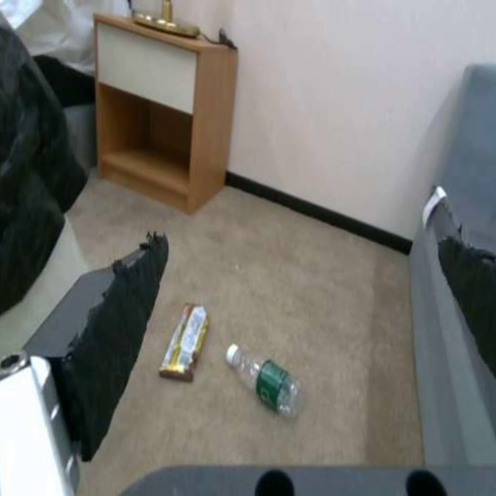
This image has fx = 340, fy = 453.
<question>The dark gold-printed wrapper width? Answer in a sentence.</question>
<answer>The dark gold-printed wrapper is roughly 7.1 cm across.</answer>
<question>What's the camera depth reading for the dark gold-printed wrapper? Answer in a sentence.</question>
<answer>Relative to the camera, the dark gold-printed wrapper sits at a depth of 75.6 cm.</answer>
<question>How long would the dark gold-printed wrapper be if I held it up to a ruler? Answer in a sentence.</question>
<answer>Tip to tip, the dark gold-printed wrapper measures about 17.6 cm.</answer>
